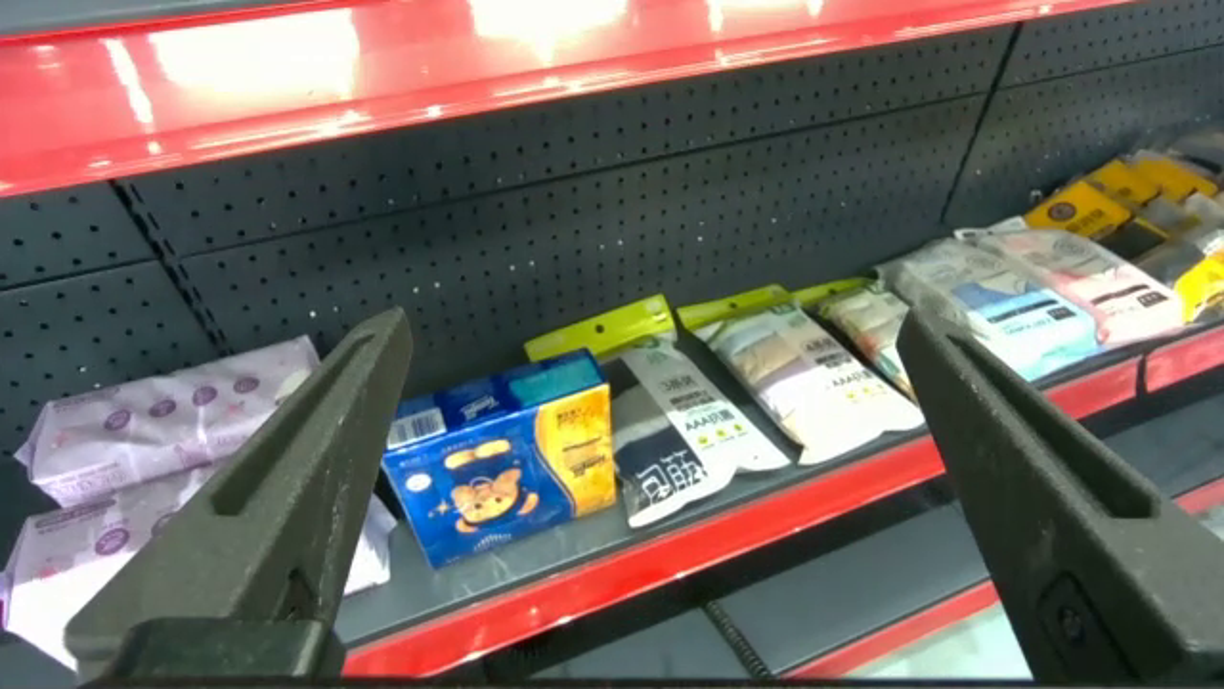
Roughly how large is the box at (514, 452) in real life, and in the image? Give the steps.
Actual size ~ 15.5 cm
Edge pixels: (397, 492), (609, 421)
Size in pixels = sqrt((609 - 397)**2 + (492 - 421)**2) = 224 px
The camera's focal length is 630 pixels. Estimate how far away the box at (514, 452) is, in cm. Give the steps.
Depth = focal length * actual size / size in pixels = 630 * 15.5 / 224 = 43.6 cm
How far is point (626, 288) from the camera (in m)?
0.68
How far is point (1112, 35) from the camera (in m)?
0.71
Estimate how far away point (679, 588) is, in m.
0.88
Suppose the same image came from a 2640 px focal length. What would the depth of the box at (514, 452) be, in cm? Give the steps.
Depth = focal length * actual size / size in pixels = 2640 * 15.5 / 224 = 182.7 cm
